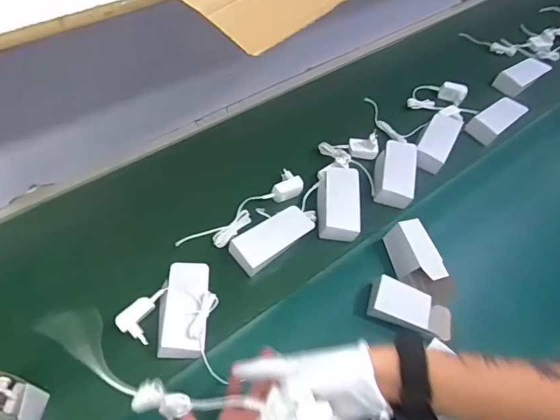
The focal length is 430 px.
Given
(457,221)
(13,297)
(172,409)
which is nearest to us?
(172,409)

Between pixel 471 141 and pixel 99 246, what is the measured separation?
87.7 centimetres

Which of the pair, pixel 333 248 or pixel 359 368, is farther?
pixel 333 248

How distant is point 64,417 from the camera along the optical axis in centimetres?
65.4

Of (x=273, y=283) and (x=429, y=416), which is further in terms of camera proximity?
(x=273, y=283)

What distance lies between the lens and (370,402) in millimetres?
385

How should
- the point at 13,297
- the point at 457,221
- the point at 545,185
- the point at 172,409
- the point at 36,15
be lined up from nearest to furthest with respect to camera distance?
the point at 36,15 < the point at 172,409 < the point at 13,297 < the point at 545,185 < the point at 457,221

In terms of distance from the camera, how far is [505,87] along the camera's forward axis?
3.877 feet

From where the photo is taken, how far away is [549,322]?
4.285 ft

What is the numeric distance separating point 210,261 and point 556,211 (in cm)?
99.9

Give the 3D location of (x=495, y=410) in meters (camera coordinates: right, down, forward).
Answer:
(0.178, 0.168, 0.375)

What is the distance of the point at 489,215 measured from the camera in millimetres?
1419

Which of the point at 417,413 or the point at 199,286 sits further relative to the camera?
the point at 199,286

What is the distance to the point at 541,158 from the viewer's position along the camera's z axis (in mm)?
1235

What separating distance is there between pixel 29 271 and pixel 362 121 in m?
0.779

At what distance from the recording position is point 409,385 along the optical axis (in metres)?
0.380

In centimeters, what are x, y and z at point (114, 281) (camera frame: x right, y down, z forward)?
(-30.8, 13.2, 77.0)

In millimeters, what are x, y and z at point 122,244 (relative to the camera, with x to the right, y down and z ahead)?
(-303, 66, 797)

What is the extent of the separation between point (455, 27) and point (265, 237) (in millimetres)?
1097

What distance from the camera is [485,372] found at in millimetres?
373

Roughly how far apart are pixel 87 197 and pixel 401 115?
720 millimetres

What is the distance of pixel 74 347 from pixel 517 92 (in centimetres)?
120.3

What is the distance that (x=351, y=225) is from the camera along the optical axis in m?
0.794
